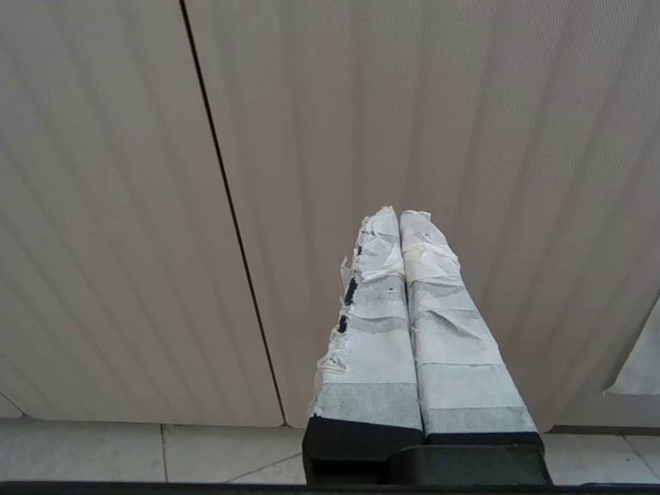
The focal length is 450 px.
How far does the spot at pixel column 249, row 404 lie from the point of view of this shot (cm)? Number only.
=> 65.9
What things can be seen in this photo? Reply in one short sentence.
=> There are beige ribbed panels, a gripper with two taped fingers, a pale tiled floor and a white item at the right edge.
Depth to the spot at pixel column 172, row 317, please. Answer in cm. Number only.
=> 52.7
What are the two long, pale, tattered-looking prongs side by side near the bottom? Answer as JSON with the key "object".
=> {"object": "gripper fingers wrapped in white tape"}
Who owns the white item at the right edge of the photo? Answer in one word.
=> Unknown
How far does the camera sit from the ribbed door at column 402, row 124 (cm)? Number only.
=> 33.8
